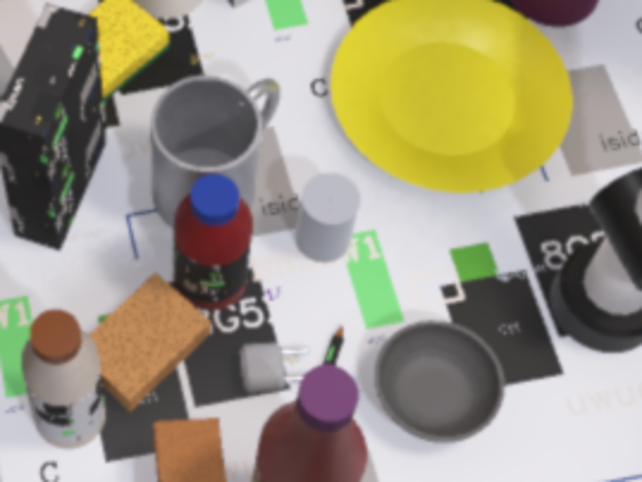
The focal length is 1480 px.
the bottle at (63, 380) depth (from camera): 87.6 cm.
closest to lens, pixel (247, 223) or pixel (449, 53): Pixel (247, 223).
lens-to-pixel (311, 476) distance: 82.0 cm.
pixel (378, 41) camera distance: 112.2 cm.
